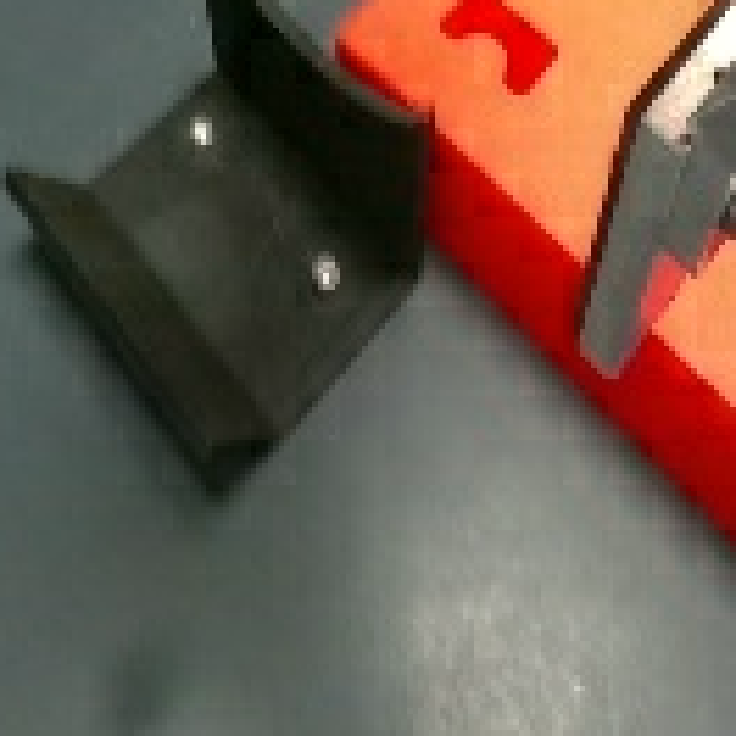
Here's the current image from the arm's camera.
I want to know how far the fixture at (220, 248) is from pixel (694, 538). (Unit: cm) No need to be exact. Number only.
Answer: 19
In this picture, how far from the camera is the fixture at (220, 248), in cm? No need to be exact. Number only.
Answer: 34
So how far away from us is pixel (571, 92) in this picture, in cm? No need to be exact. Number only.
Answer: 32
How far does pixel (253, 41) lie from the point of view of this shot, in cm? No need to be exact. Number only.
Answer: 34
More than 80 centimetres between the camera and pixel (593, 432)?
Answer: No
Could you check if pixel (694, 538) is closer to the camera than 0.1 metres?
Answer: No
